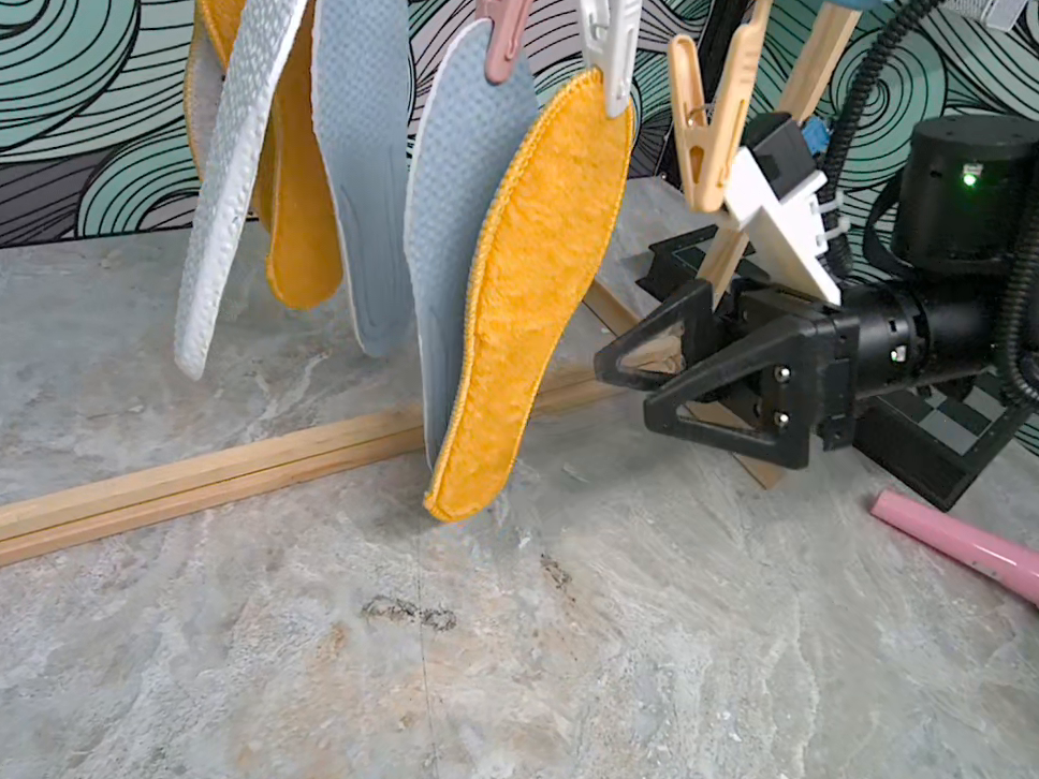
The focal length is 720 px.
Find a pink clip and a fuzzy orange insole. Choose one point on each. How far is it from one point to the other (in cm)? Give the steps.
Pink clip: pixel (500, 13), depth: about 30.8 cm
Fuzzy orange insole: pixel (551, 218), depth: about 33.2 cm
Gap across the image: about 7.9 cm
Depth gap = 33.2 - 30.8 = 2.4 cm
Total distance = sqrt(gap across the image^2 + depth gap^2) = sqrt(7.9^2 + 2.4^2) = 8.3 cm
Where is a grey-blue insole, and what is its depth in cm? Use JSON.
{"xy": [479, 120], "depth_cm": 33.2}
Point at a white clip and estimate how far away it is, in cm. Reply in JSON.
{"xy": [601, 44], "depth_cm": 30.2}
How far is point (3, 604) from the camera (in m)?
0.379
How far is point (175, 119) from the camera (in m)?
0.641
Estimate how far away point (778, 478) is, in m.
0.591
